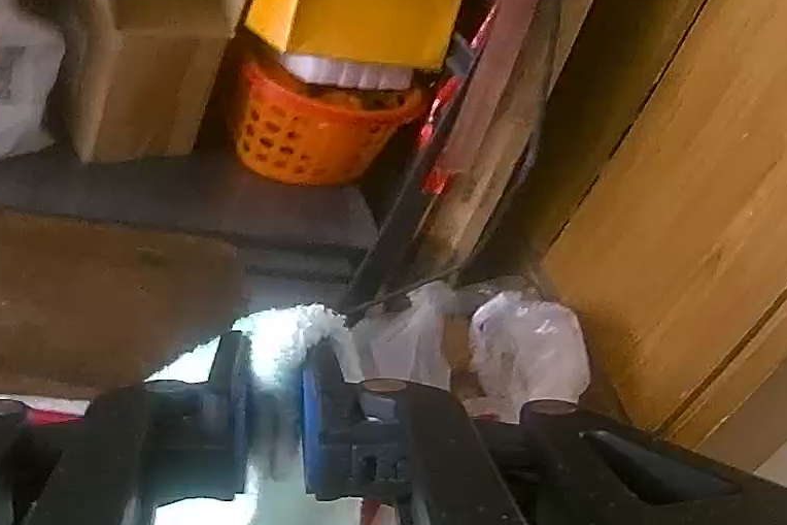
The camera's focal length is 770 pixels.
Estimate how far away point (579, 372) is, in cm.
68.0
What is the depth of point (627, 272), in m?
0.788
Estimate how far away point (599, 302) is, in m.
0.824
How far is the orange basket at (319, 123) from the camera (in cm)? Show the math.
Real size ≈ 18.3 cm
Opposite edges: (234, 102), (393, 139)
Apparent size = √((393 − 234)² + (139 − 102)²) = 163 px
Distance = focal length × real size / apparent size = 770 × 18.3 / 163 = 86.4 cm
